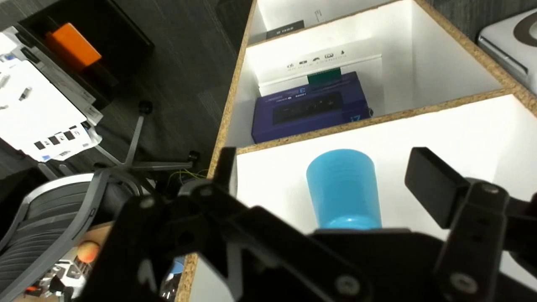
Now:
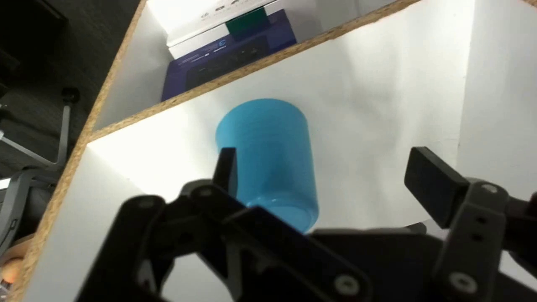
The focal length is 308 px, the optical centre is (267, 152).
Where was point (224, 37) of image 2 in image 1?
[304, 86]
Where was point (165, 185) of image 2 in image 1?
hidden
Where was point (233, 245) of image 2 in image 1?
on the gripper
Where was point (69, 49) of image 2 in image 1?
[151, 69]
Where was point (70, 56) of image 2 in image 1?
[151, 75]
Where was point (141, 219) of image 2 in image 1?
on the gripper
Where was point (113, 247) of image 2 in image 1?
on the gripper
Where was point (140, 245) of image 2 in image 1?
on the gripper
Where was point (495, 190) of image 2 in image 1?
on the gripper
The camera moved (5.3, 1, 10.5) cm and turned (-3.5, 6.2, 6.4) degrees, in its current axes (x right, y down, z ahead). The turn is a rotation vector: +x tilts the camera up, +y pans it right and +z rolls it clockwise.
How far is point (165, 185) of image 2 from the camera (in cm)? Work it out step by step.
In image 1: hidden, so can't triangulate
Depth by eye: about 28.9 cm
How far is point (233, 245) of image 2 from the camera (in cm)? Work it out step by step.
In image 1: it moves with the camera, so can't triangulate
Depth by eye: about 9.0 cm
